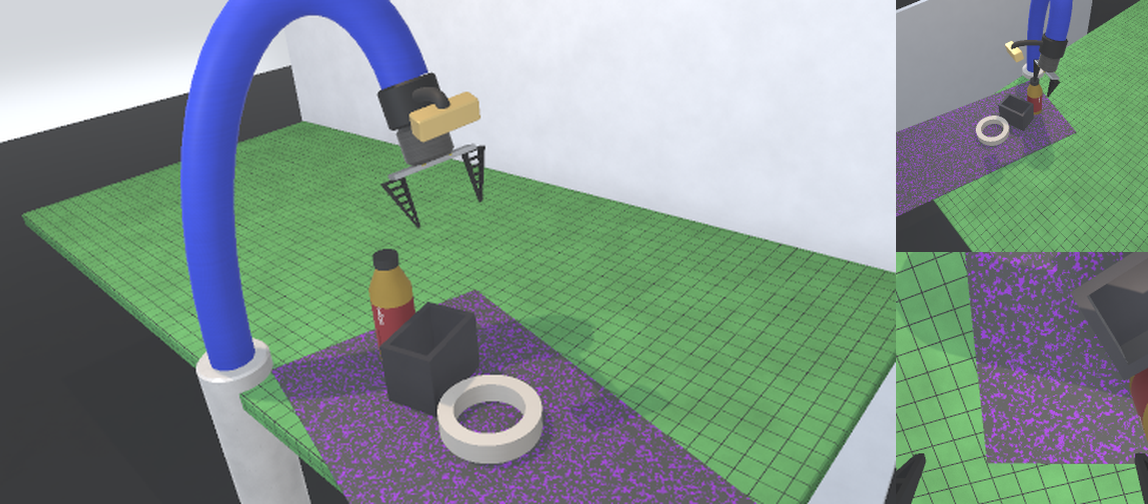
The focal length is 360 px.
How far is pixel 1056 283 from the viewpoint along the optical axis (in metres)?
0.289

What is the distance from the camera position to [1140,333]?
0.283 meters

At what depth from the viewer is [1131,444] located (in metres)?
0.311

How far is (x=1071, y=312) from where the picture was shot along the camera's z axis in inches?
11.52

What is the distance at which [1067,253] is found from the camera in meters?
0.281

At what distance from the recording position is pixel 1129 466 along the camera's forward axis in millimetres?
319

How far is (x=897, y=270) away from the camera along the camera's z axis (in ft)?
1.036
